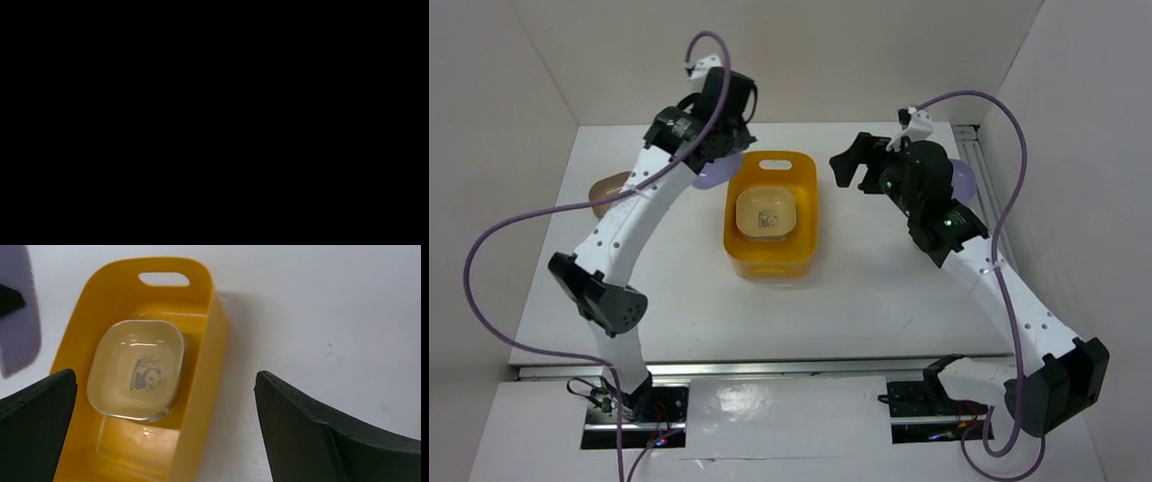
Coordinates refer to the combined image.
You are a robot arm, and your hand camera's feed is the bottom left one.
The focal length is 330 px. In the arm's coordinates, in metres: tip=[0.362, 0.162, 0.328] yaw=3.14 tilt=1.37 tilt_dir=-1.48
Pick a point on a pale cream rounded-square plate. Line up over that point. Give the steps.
Pale cream rounded-square plate: at (139, 369)
Going straight down, the gripper lands at: (278, 457)
Gap right in the image ≈ -0.182 m
Gap up in the image ≈ 0.130 m
Image right, in the arm's axes = (cos(yaw), sin(yaw)) = (cos(3.14), sin(3.14)) = (-1.000, 0.002)
Image up, in the arm's axes = (-sin(yaw), cos(yaw)) = (-0.002, -1.000)
Move = gap right × image right + gap up × image up = -0.182 × (-1.000, 0.002) + 0.130 × (-0.002, -1.000) = (0.182, -0.130) m
New position = tip + move = (0.362, 0.162) + (0.182, -0.130) = (0.544, 0.032) m
Length of the move = √(0.182² + (-0.130)²) = 0.224 m
Lined up already (within 0.02 m)? 0.224 ≥ 0.02, so no
